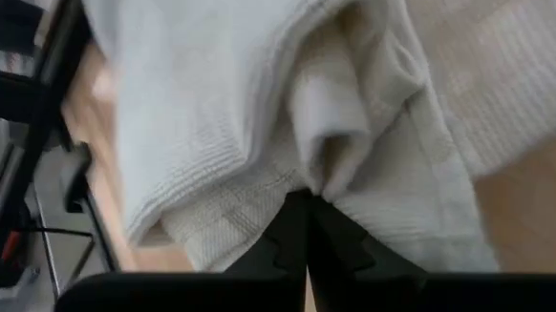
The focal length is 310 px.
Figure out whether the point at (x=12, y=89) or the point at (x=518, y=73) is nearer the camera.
the point at (x=518, y=73)

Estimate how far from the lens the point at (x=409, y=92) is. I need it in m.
0.096 m

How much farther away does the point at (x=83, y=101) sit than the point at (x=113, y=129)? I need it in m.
0.046 m

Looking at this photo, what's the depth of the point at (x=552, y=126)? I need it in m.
0.079 m

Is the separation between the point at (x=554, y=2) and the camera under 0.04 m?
no

